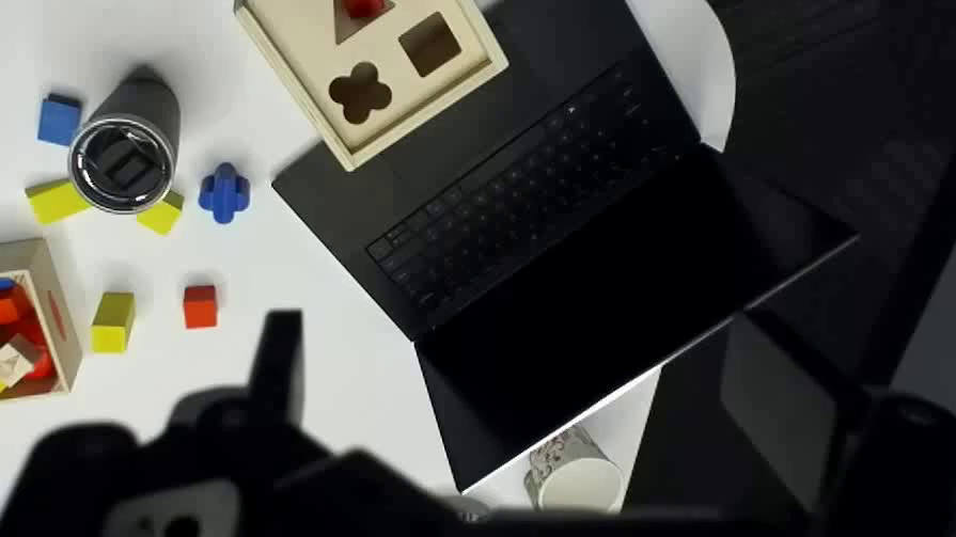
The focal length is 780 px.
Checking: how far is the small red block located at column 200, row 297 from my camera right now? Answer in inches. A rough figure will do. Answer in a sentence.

The depth of the small red block located at column 200, row 297 is 29 in.

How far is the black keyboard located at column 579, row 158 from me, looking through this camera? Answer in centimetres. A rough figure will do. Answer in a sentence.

From where the picture was taken, the black keyboard located at column 579, row 158 is about 74 cm away.

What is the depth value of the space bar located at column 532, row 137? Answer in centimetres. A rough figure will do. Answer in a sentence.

The space bar located at column 532, row 137 sits 72 cm from the camera.

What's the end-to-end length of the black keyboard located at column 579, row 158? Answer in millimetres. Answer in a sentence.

The real-world length of the black keyboard located at column 579, row 158 comes to approximately 287 mm.

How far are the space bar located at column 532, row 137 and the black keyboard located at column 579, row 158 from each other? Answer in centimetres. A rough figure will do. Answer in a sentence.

The actual distance between the space bar located at column 532, row 137 and the black keyboard located at column 579, row 158 is close to 5 cm.

